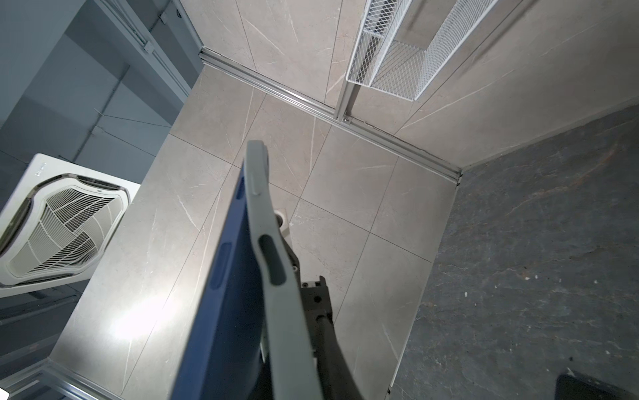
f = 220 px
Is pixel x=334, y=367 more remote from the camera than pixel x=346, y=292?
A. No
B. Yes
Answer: A
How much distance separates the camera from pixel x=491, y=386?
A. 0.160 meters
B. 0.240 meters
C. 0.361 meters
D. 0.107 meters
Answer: C
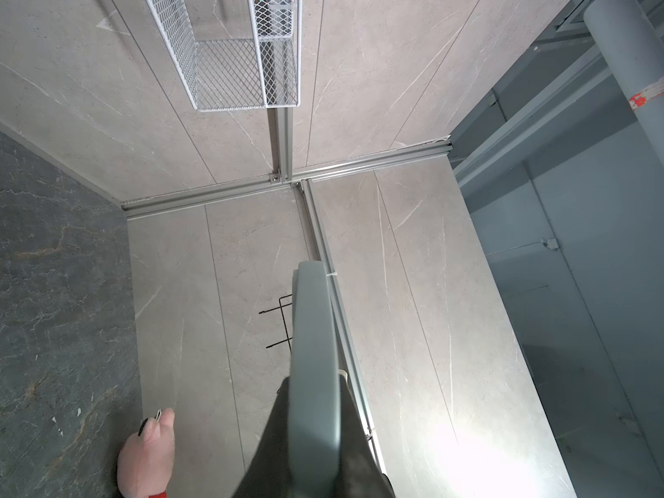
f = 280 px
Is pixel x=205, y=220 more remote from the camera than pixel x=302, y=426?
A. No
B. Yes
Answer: B
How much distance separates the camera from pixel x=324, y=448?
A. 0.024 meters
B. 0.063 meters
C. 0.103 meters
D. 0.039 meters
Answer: B
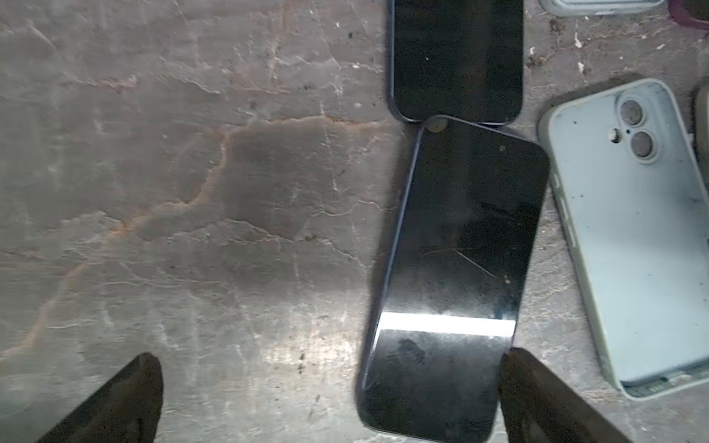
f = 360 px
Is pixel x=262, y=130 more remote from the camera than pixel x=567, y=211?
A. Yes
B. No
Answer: B
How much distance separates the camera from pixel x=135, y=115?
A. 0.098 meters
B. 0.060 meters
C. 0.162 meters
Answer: C
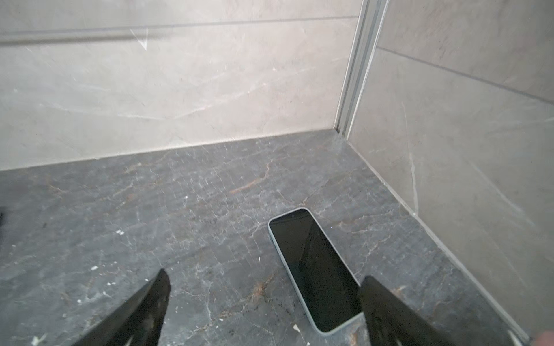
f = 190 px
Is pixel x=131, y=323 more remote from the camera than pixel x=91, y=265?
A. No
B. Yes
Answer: A
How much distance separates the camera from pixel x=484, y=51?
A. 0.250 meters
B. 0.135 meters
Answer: A
